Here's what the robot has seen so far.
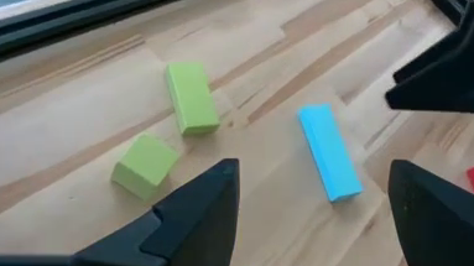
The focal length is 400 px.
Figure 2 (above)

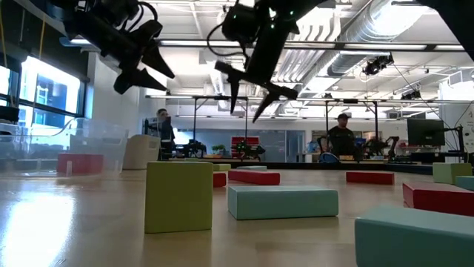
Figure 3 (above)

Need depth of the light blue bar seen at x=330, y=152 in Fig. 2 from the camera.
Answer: 363 millimetres
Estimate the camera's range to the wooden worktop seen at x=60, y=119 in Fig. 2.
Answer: 278 millimetres
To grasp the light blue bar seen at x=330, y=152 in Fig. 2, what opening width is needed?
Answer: 33 millimetres
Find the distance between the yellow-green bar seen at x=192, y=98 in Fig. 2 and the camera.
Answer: 323 millimetres
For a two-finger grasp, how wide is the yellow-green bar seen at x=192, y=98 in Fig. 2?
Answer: 32 millimetres
